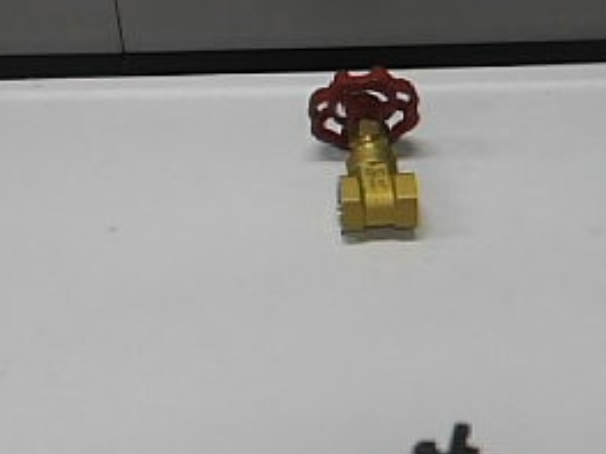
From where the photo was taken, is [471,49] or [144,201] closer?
[144,201]

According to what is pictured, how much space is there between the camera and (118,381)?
17.34 inches

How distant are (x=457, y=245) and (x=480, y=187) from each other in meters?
0.042

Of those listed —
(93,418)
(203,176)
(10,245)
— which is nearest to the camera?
(93,418)

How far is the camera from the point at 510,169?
0.534 metres

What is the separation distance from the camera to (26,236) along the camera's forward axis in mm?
505

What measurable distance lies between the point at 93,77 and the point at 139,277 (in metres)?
0.153

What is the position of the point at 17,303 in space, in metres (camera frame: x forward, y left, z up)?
(0.474, 0.114, -0.031)

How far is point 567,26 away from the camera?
59.9 cm

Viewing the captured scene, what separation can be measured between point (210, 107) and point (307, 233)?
106 millimetres

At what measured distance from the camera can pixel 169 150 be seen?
0.548 m

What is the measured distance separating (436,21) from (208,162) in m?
0.147

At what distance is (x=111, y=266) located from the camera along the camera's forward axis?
19.26 inches

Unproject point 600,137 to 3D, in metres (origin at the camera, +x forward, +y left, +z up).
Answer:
(0.553, -0.148, 0.045)

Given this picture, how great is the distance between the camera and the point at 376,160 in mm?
503

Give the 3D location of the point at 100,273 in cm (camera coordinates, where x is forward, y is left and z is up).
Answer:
(48.7, 8.4, -2.0)

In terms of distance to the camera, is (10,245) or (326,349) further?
(10,245)

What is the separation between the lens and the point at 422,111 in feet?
1.870

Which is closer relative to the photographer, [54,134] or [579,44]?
[54,134]

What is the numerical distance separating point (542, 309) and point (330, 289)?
0.294 ft

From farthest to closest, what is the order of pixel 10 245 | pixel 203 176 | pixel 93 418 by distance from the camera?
pixel 203 176
pixel 10 245
pixel 93 418

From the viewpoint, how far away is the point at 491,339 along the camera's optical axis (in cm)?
45.1

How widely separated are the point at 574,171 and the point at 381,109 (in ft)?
0.322
